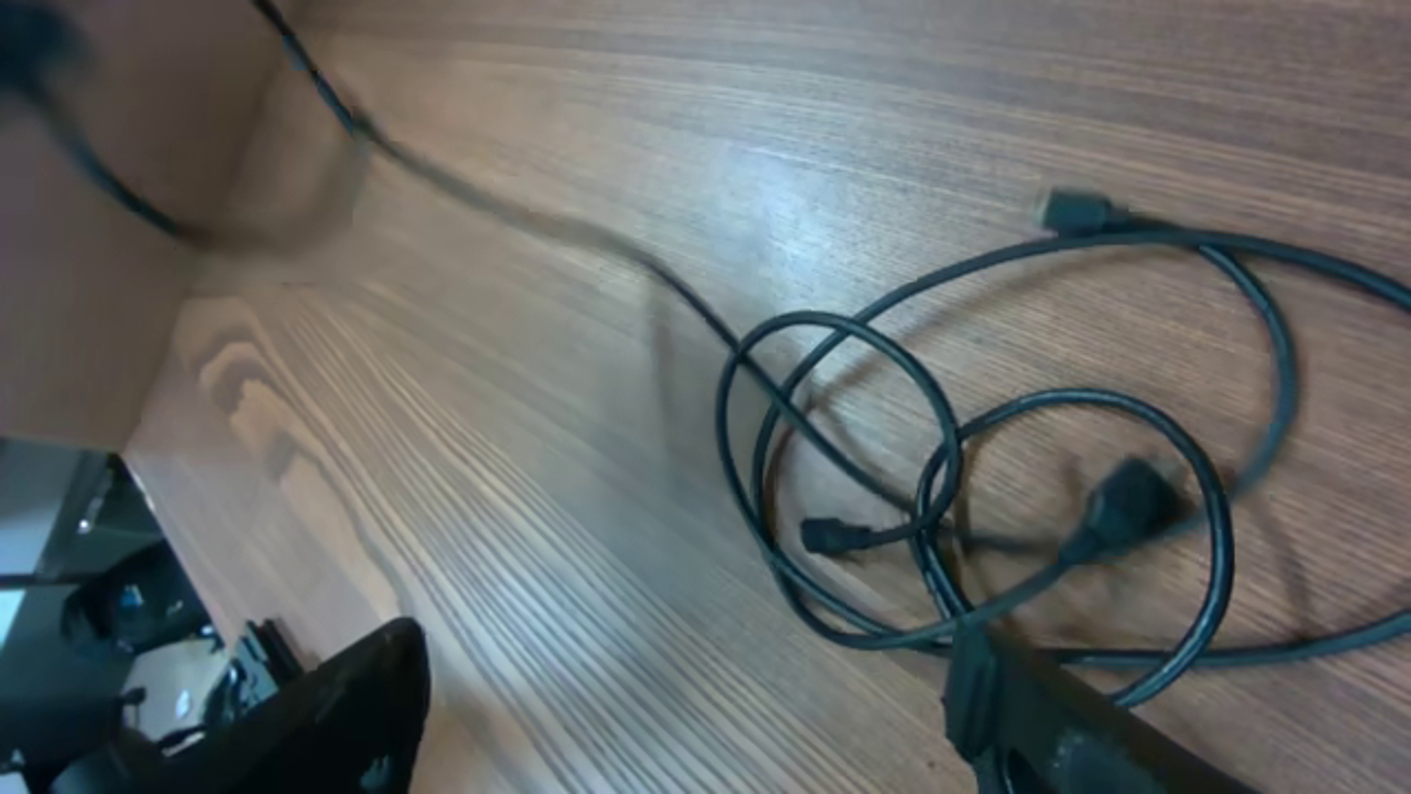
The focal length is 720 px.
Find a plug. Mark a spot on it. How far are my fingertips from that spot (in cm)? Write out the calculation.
Where the fingertips would meet: pixel (696, 658), depth ≈ 9.5 cm
Plug: pixel (1134, 499), depth ≈ 24.9 cm
Forward = object depth − fingertip depth = 24.9 − 9.5 = 15.4 cm
Right of the fingertips ≈ 15.3 cm
Down from the fingertips ≈ 0.2 cm
Straight-line distance = √(forward² + right² + down²) = √(15.4² + 15.3² + 0.2²) = 21.7 cm
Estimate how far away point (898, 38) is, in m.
0.342
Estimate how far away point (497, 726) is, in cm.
40.7
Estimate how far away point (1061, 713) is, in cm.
6.9
